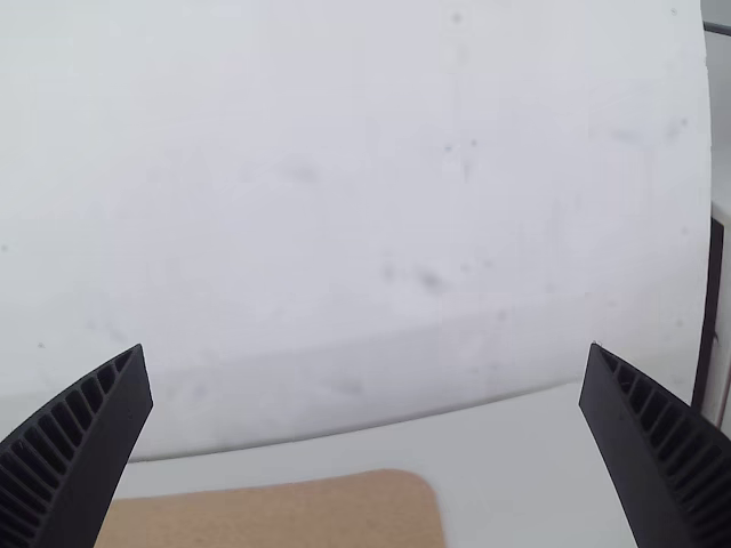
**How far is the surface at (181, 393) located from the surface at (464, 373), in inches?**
roughly 15.6 in

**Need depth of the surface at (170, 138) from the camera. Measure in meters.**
roughly 0.674 m

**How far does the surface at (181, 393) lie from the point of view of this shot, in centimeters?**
roughly 83.4 cm

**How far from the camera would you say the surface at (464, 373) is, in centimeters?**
roughly 86.2 cm

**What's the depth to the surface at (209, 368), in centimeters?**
roughly 81.9 cm

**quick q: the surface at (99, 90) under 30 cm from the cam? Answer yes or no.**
no

